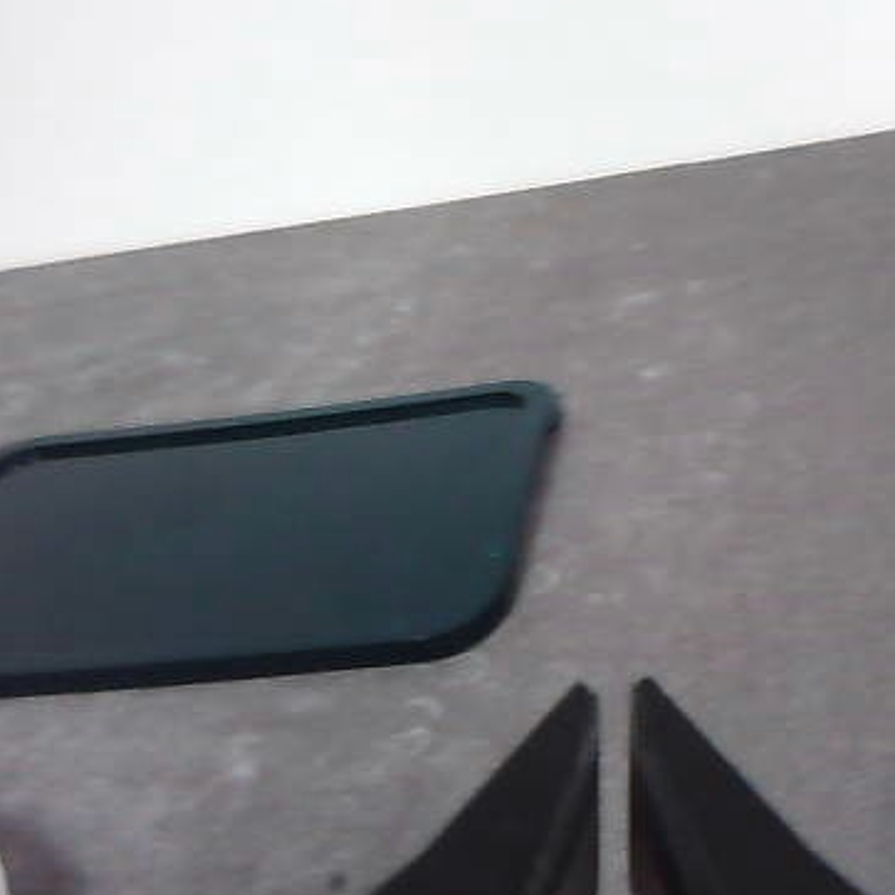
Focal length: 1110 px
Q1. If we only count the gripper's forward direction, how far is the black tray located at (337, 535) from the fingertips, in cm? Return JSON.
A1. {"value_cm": 25.5}

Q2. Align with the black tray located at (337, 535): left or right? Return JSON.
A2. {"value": "left"}

